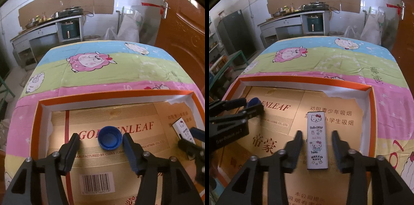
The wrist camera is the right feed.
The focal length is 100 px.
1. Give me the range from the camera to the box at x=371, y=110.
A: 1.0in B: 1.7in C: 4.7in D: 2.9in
C
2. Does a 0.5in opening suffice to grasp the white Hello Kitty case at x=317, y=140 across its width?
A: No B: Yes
A
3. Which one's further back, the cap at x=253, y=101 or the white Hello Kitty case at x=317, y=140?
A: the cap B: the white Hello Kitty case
A
